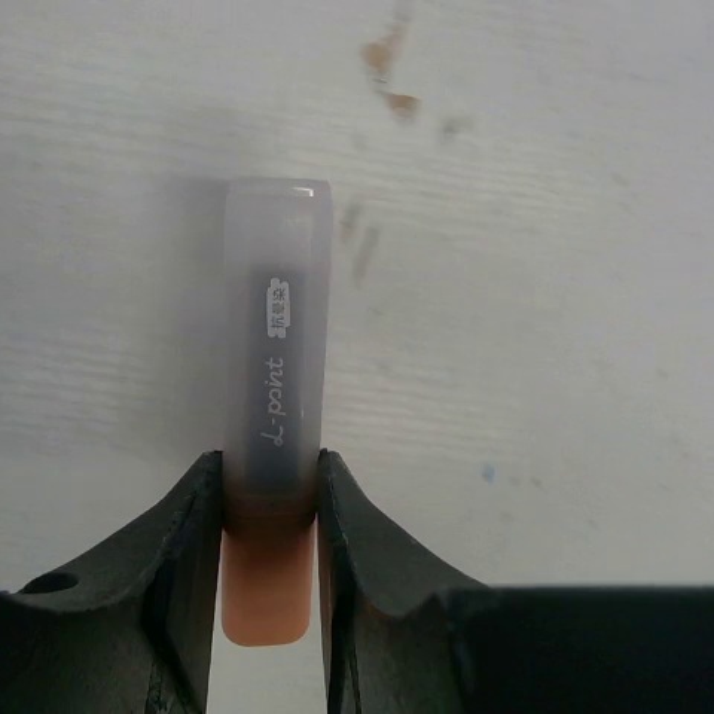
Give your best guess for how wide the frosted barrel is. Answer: Looks like 0.8 in.
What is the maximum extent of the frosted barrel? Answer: Around 4.4 in long.
